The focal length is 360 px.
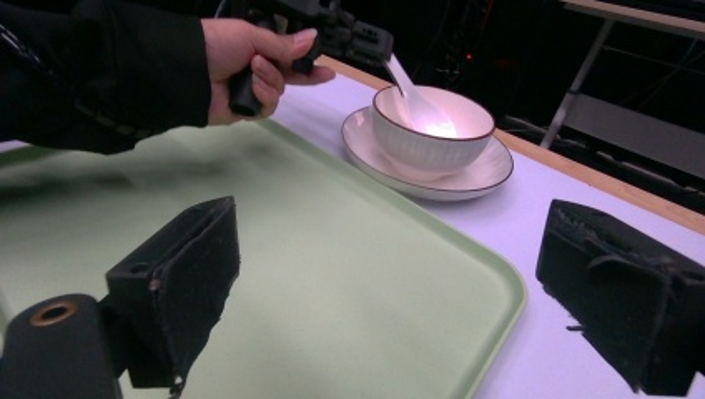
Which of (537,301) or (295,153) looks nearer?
(537,301)

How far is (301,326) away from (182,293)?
0.163 metres

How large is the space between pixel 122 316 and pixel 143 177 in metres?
0.285

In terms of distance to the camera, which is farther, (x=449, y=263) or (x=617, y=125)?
(x=617, y=125)

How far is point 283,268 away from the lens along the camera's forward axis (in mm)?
254

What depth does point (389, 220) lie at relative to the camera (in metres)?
0.311

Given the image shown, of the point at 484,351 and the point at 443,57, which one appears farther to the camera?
the point at 443,57

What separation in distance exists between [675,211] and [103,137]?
0.606 meters

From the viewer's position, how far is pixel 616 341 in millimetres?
68

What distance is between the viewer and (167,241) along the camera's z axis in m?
0.070

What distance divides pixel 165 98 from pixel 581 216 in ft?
0.897

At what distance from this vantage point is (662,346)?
0.199 ft

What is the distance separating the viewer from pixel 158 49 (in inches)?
9.85

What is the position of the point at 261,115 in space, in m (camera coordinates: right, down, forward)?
(-0.078, -0.073, 0.314)

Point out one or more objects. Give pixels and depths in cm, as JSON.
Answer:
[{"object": "bowl", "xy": [428, 150], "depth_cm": 30.5}, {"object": "green tray", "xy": [333, 291], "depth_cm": 24.4}, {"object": "white spoon", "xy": [408, 87], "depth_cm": 37.4}]

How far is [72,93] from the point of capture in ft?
0.775

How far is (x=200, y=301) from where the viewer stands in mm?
75

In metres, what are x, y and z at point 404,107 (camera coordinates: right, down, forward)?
(0.055, -0.095, 0.375)
